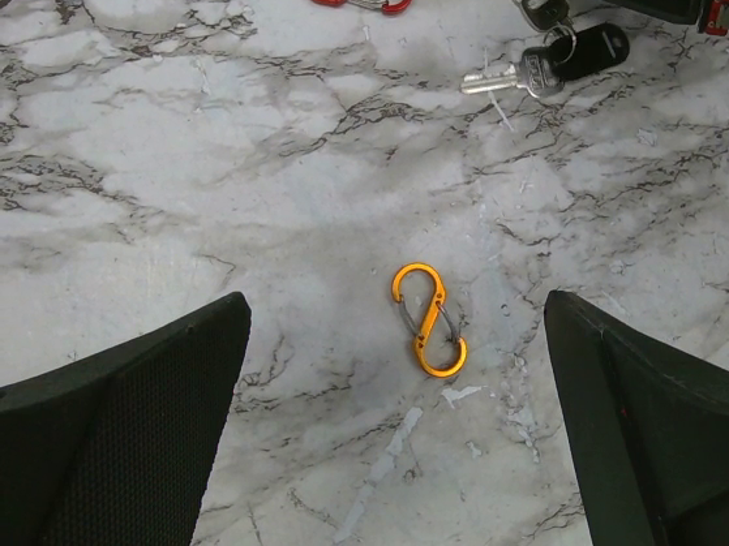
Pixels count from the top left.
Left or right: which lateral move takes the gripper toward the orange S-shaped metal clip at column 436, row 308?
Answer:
right
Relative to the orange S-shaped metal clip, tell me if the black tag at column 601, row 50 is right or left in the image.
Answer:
right
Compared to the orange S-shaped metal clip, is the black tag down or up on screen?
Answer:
up
